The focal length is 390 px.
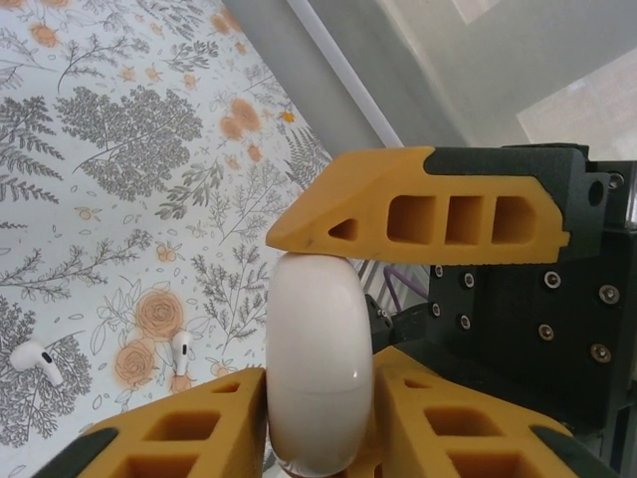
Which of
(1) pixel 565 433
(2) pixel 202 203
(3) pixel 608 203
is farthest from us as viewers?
(2) pixel 202 203

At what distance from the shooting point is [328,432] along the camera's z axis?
0.238 ft

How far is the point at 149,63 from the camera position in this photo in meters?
0.399

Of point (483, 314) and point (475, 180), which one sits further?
point (483, 314)

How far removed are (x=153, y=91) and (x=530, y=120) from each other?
538mm

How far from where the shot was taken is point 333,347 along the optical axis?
0.070 metres

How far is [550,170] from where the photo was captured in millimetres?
83

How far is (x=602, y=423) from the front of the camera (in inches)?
4.01

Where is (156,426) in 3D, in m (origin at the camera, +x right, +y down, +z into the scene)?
(-0.027, 0.032, 0.067)

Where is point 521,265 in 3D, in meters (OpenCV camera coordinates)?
(0.064, 0.008, 0.121)

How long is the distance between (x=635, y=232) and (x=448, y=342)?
71mm

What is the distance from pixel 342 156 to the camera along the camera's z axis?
0.328 ft

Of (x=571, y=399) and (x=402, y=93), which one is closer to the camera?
(x=571, y=399)

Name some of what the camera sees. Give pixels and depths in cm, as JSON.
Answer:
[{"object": "tabletop", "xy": [119, 149], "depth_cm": 33.4}, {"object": "charging case", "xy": [318, 368], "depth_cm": 7.0}]

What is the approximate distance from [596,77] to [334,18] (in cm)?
39.0

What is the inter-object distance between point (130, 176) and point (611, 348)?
33.8 centimetres

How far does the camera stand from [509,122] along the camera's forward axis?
611 millimetres

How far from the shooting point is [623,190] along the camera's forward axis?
10.1cm
